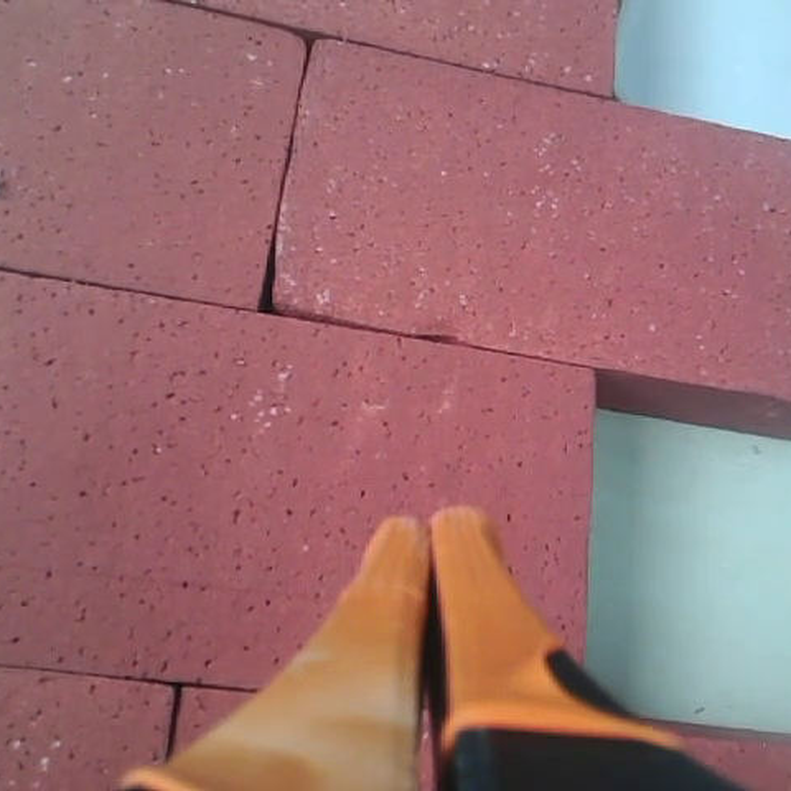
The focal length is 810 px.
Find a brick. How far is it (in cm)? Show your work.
Position in the image: (246, 478)
Endpoints: (223, 684), (262, 322)
Span in the image = √((262 - 223)² + (684 - 322)²) = 364 px
Actual span ≈ 11.7 cm
Depth = focal length × actual span / span in the image = 810 × 11.7 / 364 = 26.0 cm
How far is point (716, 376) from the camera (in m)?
0.31
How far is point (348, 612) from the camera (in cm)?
8.8
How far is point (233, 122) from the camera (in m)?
0.31
